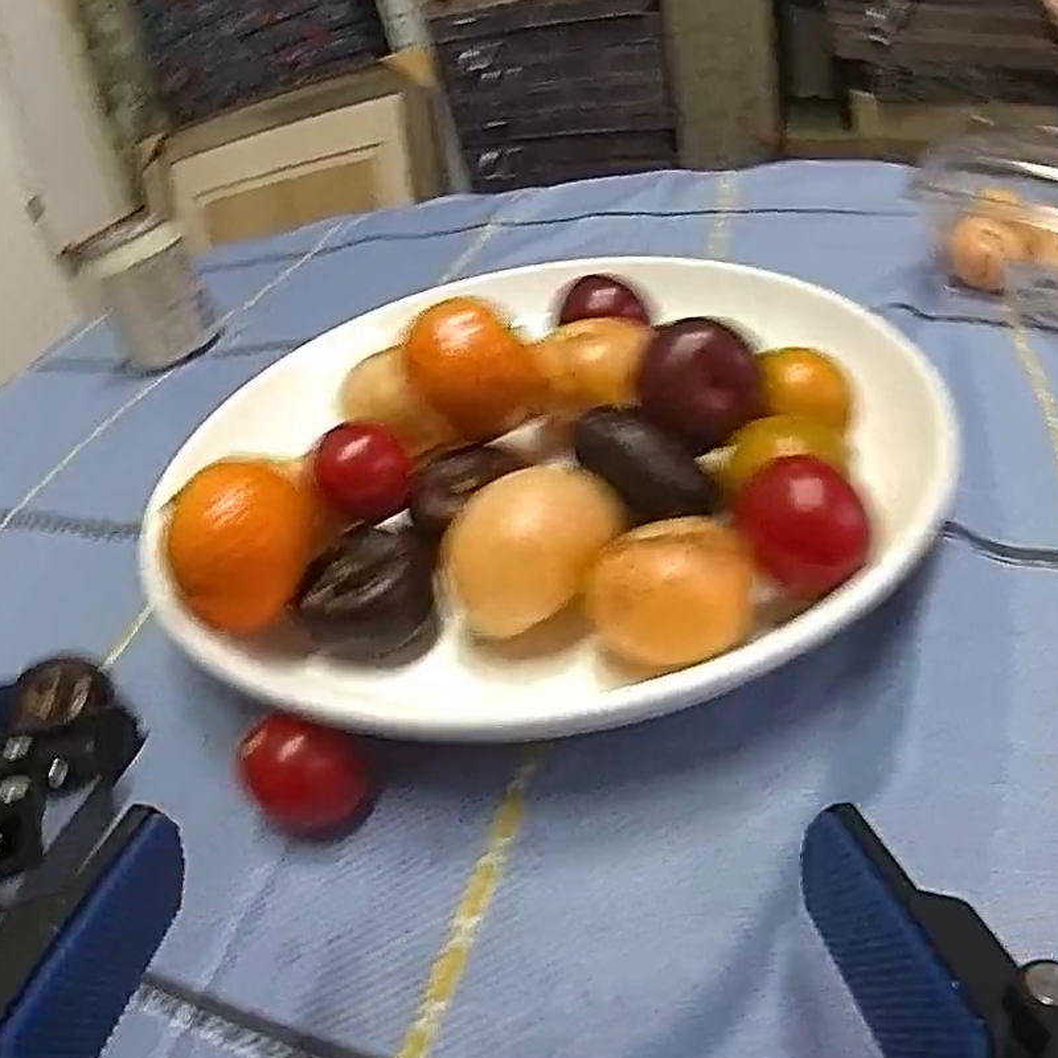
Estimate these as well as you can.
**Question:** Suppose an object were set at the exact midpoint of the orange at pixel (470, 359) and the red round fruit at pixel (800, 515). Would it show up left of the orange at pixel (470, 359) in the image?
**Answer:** No.

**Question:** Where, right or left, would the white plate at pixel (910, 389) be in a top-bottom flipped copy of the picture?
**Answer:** Right.

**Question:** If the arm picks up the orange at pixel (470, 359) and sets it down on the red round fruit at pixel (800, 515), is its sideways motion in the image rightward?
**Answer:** Yes.

